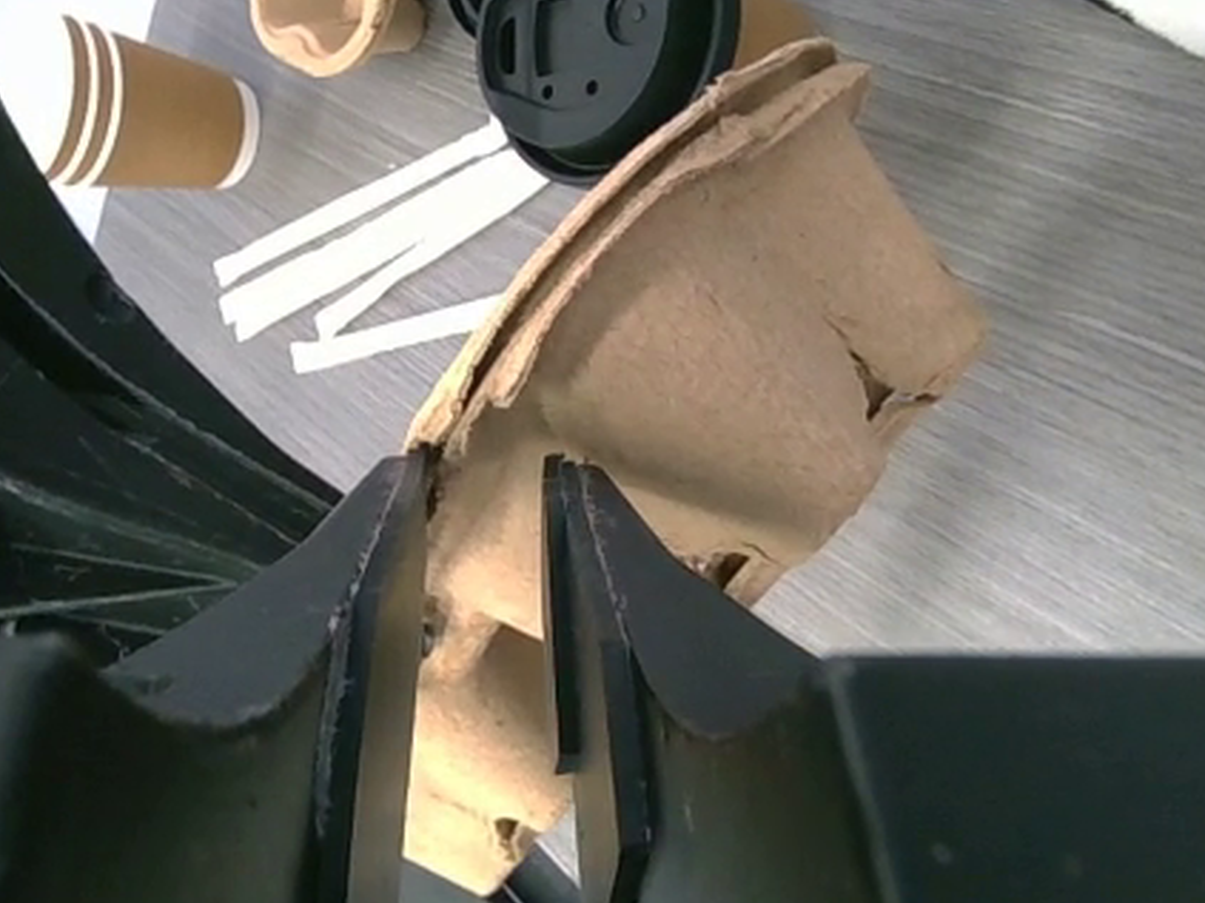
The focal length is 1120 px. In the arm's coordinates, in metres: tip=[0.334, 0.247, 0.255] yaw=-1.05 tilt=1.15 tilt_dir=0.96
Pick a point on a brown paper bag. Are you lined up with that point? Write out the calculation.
Brown paper bag: pixel (739, 320)
Spot straight below the gripper: (537, 483)
Gap right in the image ≈ 0.024 m
Gap up in the image ≈ 0.022 m
Image right, in the arm's axes = (cos(yaw), sin(yaw)) = (cos(-1.05), sin(-1.05)) = (0.498, -0.867)
Image up, in the arm's axes = (-sin(yaw), cos(yaw)) = (0.867, 0.498)
Move = gap right × image right + gap up × image up = 0.024 × (0.498, -0.867) + 0.022 × (0.867, 0.498) = (0.031, -0.010) m
Target = tip + move = (0.334, 0.247) + (0.031, -0.010) = (0.365, 0.237) m
Distance to move = √(0.031² + (-0.010)²) = 0.033 m
Lined up (within 0.02 m)? 0.033 ≥ 0.02, so no
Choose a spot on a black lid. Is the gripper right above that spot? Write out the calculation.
Black lid: pixel (611, 15)
Spot straight below the gripper: (537, 483)
Gap right in the image ≈ -0.085 m, ignoring height (the point only appears right of the landing spot because of the viewpoint)
Gap up in the image ≈ 0.129 m
Image right, in the arm's axes = (cos(yaw), sin(yaw)) = (cos(-1.05), sin(-1.05)) = (0.498, -0.867)
Image up, in the arm's axes = (-sin(yaw), cos(yaw)) = (0.867, 0.498)
Move = gap right × image right + gap up × image up = -0.085 × (0.498, -0.867) + 0.129 × (0.867, 0.498) = (0.070, 0.138) m
Target = tip + move = (0.334, 0.247) + (0.070, 0.138) = (0.404, 0.385) m
Distance to move = √(0.070² + 0.138²) = 0.155 m
Lined up (within 0.02 m)? 0.155 ≥ 0.02, so no
